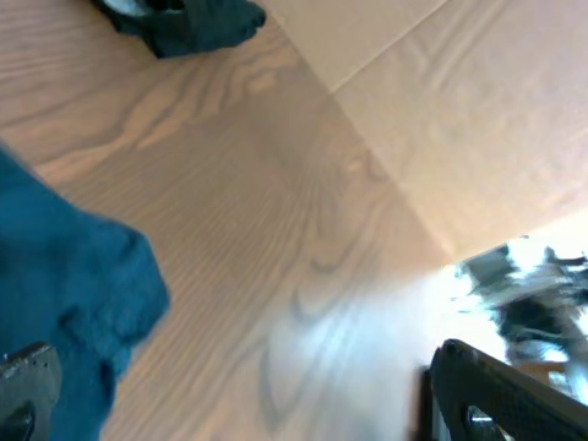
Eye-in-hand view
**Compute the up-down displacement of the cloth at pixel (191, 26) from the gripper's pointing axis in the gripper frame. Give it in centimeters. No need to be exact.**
up 7

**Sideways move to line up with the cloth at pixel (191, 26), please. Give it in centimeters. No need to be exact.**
left 6

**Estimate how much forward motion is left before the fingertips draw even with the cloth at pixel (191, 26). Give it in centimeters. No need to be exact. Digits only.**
36

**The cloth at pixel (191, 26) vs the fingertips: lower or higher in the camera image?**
higher

